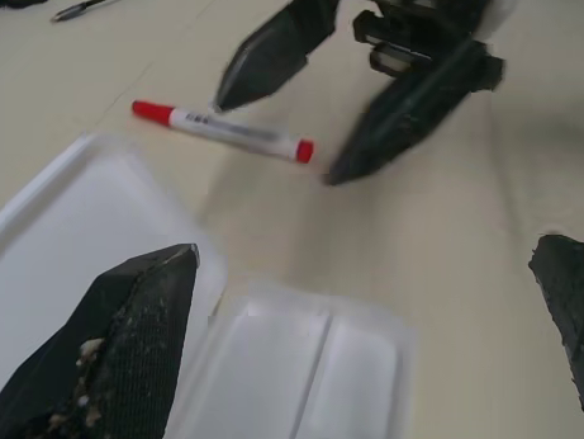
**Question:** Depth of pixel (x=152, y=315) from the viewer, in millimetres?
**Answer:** It's about 80 millimetres away.

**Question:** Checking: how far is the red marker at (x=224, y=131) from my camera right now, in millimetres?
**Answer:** Depth: 334 millimetres.

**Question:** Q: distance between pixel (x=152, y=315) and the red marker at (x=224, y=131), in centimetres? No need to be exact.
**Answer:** About 27 centimetres apart.

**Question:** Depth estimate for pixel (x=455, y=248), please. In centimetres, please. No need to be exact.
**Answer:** Estimated at 27 centimetres.

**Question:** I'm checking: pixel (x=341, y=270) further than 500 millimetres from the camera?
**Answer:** nope

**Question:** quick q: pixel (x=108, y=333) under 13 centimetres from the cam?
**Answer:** yep

